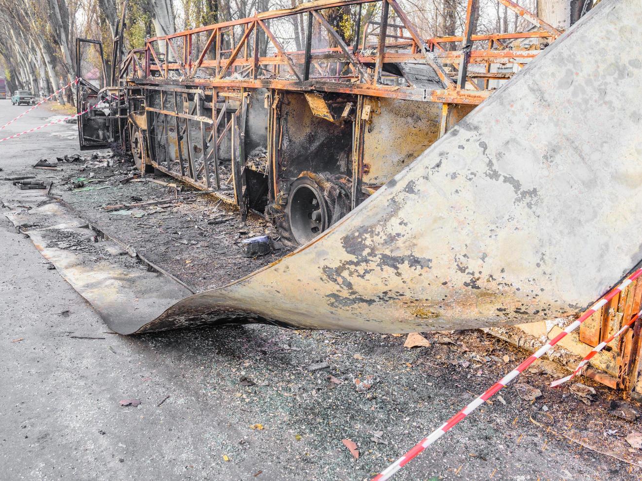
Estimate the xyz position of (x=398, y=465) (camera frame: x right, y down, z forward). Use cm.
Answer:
(36, 106, 231)

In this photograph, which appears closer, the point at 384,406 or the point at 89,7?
the point at 384,406

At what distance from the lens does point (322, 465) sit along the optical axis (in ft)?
8.83

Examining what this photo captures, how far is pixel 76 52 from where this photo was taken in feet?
40.1

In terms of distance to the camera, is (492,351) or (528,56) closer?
(492,351)

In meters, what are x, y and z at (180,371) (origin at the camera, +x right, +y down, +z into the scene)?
(-1.03, 0.97, 3.58)

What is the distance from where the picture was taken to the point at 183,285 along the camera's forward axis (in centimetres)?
522

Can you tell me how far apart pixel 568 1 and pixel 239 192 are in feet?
18.9

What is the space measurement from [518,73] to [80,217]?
7588 mm

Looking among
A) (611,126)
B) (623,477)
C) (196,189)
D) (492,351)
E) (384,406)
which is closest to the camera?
(611,126)

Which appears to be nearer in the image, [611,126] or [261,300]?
[611,126]

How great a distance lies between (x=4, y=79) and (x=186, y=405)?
74206 millimetres

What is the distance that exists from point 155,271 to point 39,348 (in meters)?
1.95

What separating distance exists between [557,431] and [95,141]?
42.5 ft

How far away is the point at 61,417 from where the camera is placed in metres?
3.06

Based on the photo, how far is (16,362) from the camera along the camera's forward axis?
145 inches

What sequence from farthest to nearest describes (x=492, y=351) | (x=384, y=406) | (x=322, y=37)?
1. (x=322, y=37)
2. (x=492, y=351)
3. (x=384, y=406)

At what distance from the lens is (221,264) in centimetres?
600

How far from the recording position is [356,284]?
2.35 metres

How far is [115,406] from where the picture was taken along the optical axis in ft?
10.4

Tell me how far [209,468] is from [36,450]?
1032 millimetres

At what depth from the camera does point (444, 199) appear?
211 centimetres

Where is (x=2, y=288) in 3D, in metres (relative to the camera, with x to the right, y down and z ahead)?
(-3.30, 0.50, 5.02)
